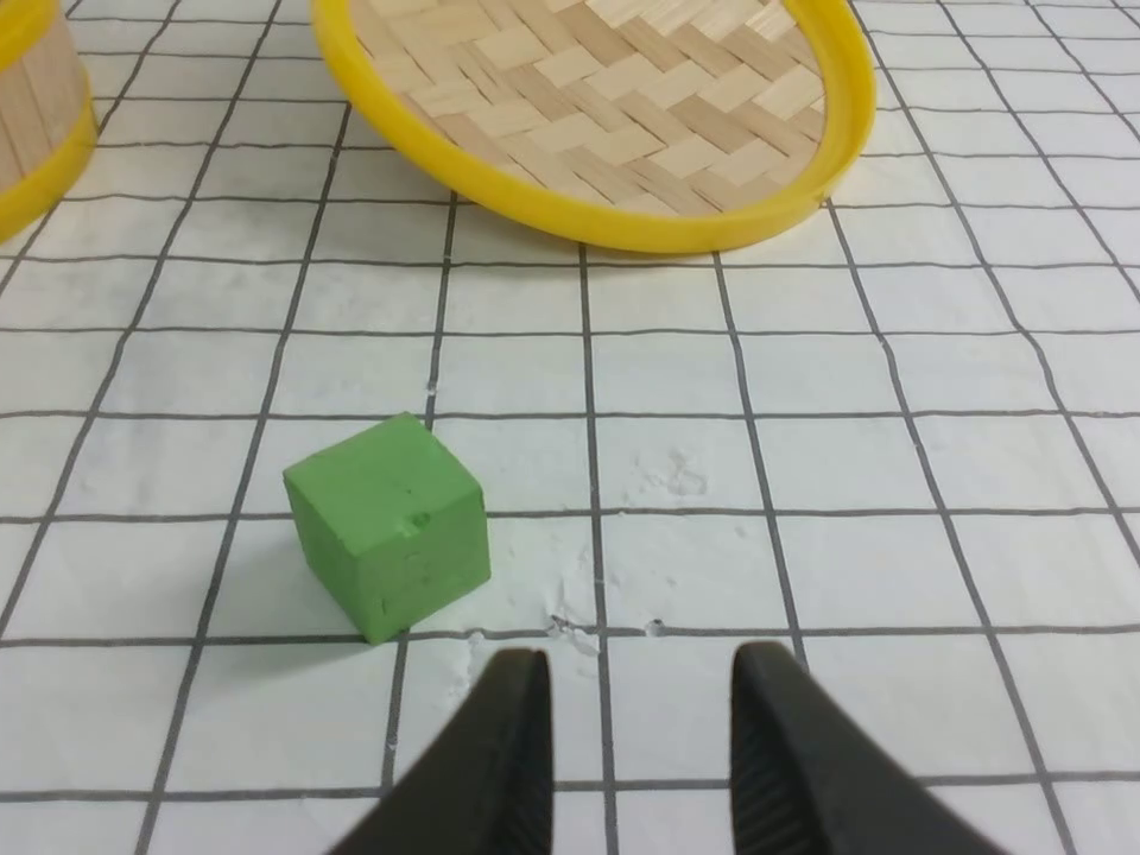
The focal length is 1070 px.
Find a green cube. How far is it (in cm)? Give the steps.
Pixel: (385, 496)
Edges: (344, 441), (442, 605)
Apparent size = √((442 − 344)² + (605 − 441)²) = 191 px
True size ≈ 4.7 cm
Depth = focal length × true size / apparent size = 1070 × 4.7 / 191 = 26.3 cm
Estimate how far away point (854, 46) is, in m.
0.42
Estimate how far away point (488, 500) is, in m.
0.29
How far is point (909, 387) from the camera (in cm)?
33.7
